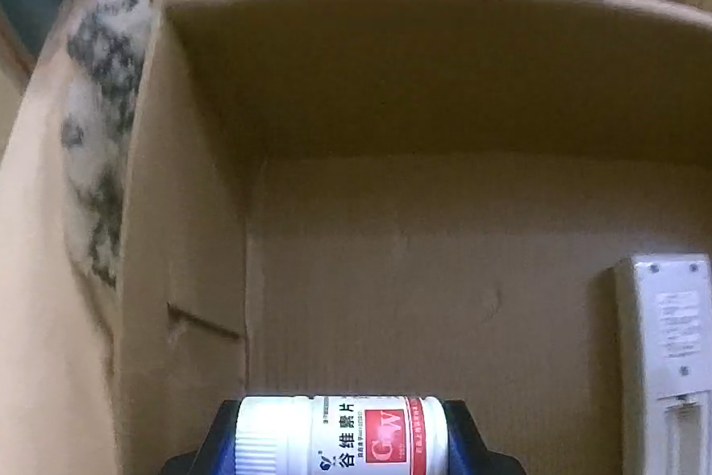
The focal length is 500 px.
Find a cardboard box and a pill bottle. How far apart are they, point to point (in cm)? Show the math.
Cardboard box: at (389, 178), depth ≈ 21.7 cm
Pill bottle: at (300, 447), depth ≈ 10.2 cm
Gap in the image plane ≈ 8.6 cm
Depth gap = 21.7 − 10.2 = 11.5 cm
Distance = √(gap in the image plane² + depth gap²) = √(8.6² + 11.5²) = 14.4 cm
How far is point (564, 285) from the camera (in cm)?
20.3
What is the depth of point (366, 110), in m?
0.180
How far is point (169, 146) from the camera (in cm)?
12.9
